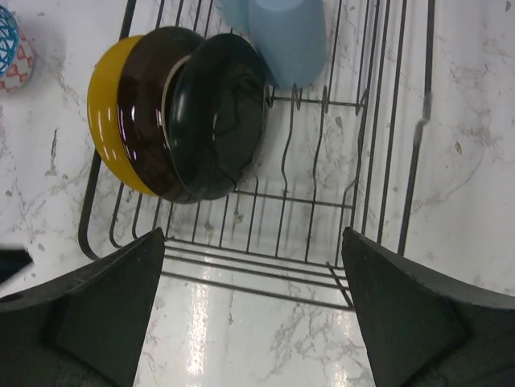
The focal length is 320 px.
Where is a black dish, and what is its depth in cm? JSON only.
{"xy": [219, 112], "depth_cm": 26.2}
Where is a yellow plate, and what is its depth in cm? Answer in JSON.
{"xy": [102, 92], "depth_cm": 24.4}
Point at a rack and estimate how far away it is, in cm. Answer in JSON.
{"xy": [285, 260], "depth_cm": 34.0}
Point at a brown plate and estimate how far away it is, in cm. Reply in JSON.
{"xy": [150, 62], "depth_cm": 23.7}
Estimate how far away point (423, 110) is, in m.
0.345
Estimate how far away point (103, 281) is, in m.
0.090
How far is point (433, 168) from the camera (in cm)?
33.5
